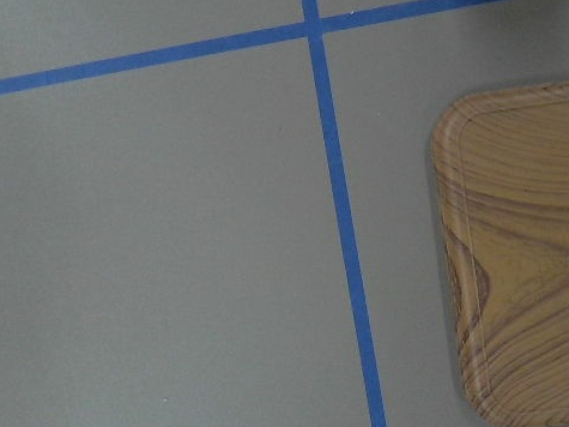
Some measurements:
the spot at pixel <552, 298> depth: 35 cm
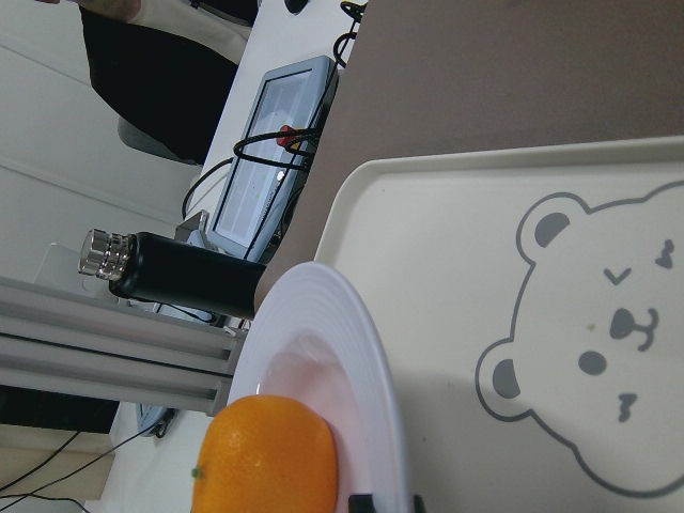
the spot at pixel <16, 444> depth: 90 cm
